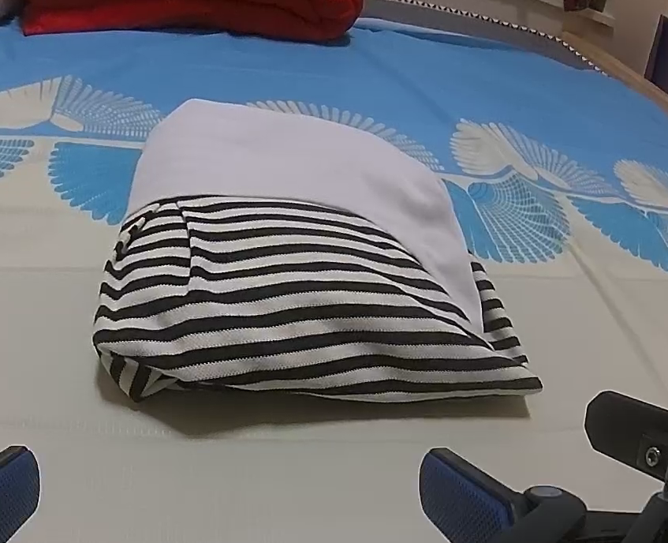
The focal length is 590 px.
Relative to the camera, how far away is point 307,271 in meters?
0.337

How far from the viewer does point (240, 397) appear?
1.108ft

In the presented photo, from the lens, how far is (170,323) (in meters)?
0.297

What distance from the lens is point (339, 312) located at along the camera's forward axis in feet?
1.080

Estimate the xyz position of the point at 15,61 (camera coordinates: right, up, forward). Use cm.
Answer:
(-43.0, 30.4, 69.4)

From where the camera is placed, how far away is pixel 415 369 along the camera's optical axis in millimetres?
343

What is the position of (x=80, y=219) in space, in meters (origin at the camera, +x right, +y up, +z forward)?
(-0.203, 0.044, 0.441)

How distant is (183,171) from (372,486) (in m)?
0.237

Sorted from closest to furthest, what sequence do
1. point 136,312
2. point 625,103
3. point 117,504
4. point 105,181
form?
point 117,504 < point 136,312 < point 105,181 < point 625,103

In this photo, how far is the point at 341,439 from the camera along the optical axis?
13.02 inches

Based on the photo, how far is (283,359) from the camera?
31.0cm

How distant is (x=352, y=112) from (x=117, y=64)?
0.324 meters

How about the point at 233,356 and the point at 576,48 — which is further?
the point at 576,48

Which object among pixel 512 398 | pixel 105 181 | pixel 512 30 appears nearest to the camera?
pixel 512 398

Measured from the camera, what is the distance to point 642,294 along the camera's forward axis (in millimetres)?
548

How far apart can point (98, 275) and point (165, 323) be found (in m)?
0.128

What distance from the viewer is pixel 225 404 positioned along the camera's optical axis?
1.087 feet

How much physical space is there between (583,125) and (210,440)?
89.4 centimetres

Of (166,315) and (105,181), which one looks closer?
(166,315)

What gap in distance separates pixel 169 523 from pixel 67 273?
0.683 feet

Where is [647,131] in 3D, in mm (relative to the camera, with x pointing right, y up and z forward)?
(643, 285, 1042)

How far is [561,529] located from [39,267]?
0.394 metres

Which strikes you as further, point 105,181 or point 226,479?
point 105,181
